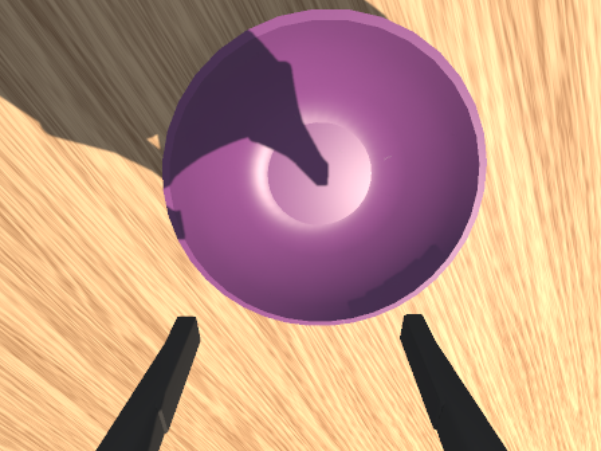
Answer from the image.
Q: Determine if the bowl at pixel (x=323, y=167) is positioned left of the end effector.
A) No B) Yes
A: A) No
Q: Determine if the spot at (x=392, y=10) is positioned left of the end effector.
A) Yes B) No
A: B) No
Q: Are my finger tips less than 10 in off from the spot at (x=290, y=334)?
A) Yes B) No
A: A) Yes
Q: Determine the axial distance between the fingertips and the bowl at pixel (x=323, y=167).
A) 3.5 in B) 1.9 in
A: A) 3.5 in
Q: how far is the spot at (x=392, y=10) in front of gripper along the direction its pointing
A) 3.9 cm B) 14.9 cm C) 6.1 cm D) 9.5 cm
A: D) 9.5 cm
